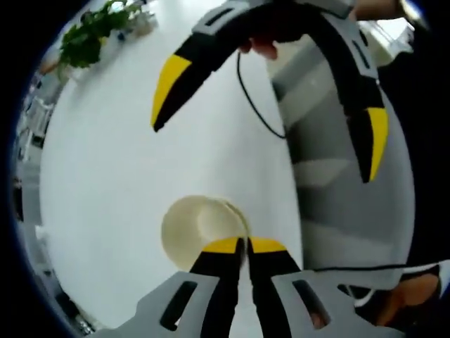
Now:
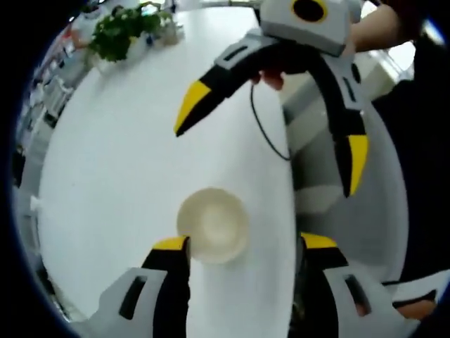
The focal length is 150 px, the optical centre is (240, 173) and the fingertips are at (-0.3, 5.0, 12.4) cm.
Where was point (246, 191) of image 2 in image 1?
[242, 179]
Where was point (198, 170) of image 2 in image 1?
[187, 164]
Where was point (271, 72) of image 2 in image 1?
[263, 40]
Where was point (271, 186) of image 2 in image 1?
[269, 169]
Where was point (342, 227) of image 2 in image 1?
[345, 201]
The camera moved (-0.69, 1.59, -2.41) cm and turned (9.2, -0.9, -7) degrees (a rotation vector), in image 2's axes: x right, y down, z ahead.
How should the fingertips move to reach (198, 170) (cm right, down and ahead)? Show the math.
Match in image 1: (187, 164)
Lens distortion: too large to triangulate
Depth by eye: about 26.3 cm
Right of the camera: about -7.6 cm
Down from the camera: about -0.5 cm
From the fingertips = (right, down, depth) - fingertips = (-7.6, -0.5, 26.3) - (-0.3, 5.0, 12.4) = (-7.3, -5.5, 13.9) cm
Is that point where the fingertips would close? no
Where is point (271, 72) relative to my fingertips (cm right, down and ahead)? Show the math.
Match in image 1: (263, 40)
Lens distortion: too large to triangulate
Depth by eye: about 15.1 cm
Right of the camera: about 3.8 cm
Down from the camera: about -12.3 cm
From the fingertips = (right, down, depth) - fingertips = (3.8, -12.3, 15.1) - (-0.3, 5.0, 12.4) = (4.1, -17.3, 2.7) cm
Is that point where the fingertips would close? no
